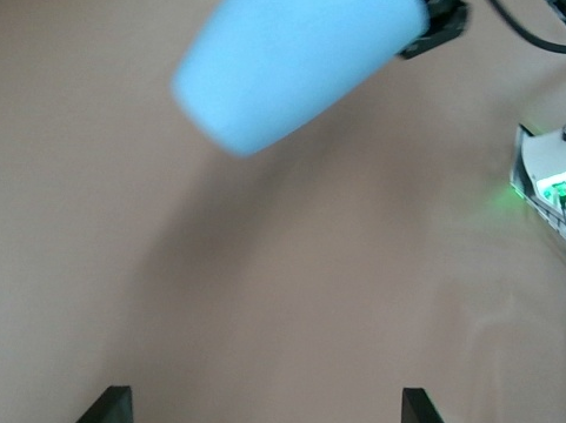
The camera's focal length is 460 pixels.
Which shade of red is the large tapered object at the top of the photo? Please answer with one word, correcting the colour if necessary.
Blue

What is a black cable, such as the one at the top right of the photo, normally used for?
A cable is normally used to carry electrical power or signals.

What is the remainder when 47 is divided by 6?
The remainder when 47 is divided by 6 is 5.

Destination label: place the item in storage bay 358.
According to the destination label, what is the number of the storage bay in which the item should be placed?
The item should be placed in storage bay 358.

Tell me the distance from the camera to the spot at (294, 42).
0.252 metres.

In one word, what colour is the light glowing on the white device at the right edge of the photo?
Green

